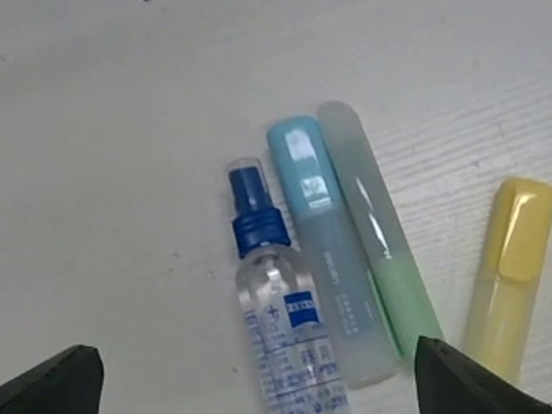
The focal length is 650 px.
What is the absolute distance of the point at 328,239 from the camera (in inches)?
10.82

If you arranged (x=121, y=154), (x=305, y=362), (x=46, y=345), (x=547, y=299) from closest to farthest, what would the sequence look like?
(x=305, y=362) < (x=547, y=299) < (x=46, y=345) < (x=121, y=154)

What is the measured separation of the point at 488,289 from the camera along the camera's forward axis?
0.893 feet

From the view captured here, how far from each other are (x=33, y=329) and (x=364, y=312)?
6.02 inches

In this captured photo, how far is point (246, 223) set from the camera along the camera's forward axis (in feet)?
0.905

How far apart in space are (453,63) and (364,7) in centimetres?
5.1

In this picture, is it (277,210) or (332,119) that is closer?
(277,210)

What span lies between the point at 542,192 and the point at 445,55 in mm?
80

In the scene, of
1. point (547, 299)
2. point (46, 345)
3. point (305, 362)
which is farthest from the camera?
point (46, 345)

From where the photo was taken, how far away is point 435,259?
28.6 centimetres

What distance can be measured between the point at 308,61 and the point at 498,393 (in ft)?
0.772

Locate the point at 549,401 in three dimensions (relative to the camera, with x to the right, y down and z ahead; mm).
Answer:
(115, 81, 264)

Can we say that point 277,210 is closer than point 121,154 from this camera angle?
Yes

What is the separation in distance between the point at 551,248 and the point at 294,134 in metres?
0.122

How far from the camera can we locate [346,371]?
0.903 feet

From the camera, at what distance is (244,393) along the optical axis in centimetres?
28.0

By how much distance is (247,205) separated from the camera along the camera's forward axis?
0.279m

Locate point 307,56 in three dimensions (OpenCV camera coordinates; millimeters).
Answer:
(15, -71, 318)

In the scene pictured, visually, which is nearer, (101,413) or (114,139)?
(101,413)

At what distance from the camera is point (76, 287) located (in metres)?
0.301

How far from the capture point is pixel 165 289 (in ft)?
0.971

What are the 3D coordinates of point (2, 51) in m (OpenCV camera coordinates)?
(-0.139, -0.078, 0.338)

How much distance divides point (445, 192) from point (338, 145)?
52 millimetres
